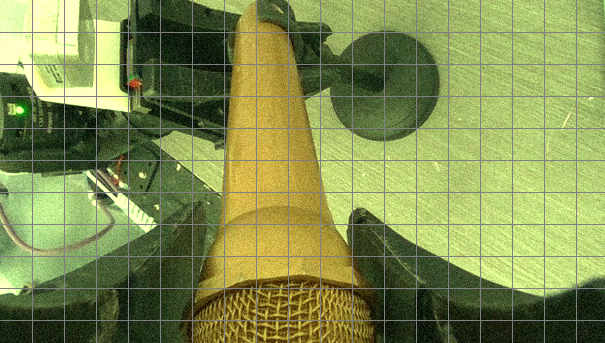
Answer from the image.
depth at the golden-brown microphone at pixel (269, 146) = 13 centimetres.
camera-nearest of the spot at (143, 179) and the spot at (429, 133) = The spot at (429, 133).
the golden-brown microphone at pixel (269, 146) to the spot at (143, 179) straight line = 51 centimetres.
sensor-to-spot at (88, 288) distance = 7 centimetres.
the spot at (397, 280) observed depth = 8 centimetres.
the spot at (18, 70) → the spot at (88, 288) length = 85 centimetres.
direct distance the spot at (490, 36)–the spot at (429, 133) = 10 centimetres.
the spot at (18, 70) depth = 73 centimetres.
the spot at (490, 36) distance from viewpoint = 37 centimetres.
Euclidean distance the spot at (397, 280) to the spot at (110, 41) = 22 centimetres.
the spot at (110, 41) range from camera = 23 centimetres.
